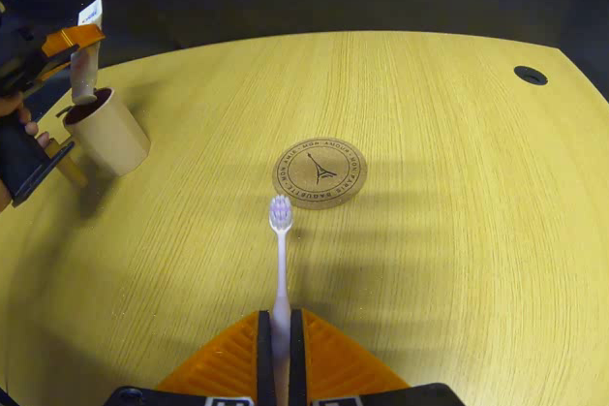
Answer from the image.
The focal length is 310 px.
1. Teleop here, how wide is the round coaster at (x=319, y=169) so I can set the jaws?
A) 5.6 inches
B) 3.5 inches
B
2. what is distance between the round coaster at (x=319, y=169) and the cup at (x=100, y=125)
A) 9.5 inches
B) 17.3 inches
C) 5.2 inches
A
3. In this picture, how far from the camera is the round coaster at (x=319, y=169)?
A) 52.2 inches
B) 24.7 inches
C) 11.7 inches
D) 110.4 inches
C
